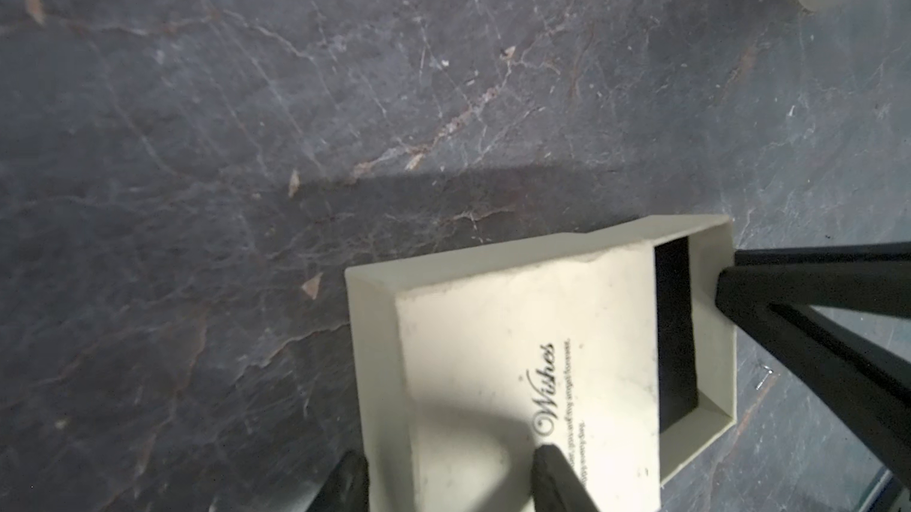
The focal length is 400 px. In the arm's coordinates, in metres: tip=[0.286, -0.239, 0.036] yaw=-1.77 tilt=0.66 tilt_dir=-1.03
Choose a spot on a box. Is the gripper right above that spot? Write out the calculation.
Box: pixel (507, 339)
Spot straight below the gripper: (446, 474)
Gap right in the picture: about 0.009 m
Gap up in the picture: about 0.031 m
Picture right, in the arm's axes = (cos(yaw), sin(yaw)) = (cos(-1.77), sin(-1.77)) = (-0.198, -0.980)
Picture up, in the arm's axes = (-sin(yaw), cos(yaw)) = (0.980, -0.198)
Move = gap right * picture right + gap up * picture up = 0.009 * (-0.198, -0.980) + 0.031 * (0.980, -0.198) = (0.029, -0.015) m
Target = tip + move = (0.286, -0.239) + (0.029, -0.015) = (0.315, -0.254) m
Distance to move = sqrt(0.029^2 + (-0.015)^2) = 0.033 m
Lined up (within 0.02 m)? 0.033 >= 0.02, so no
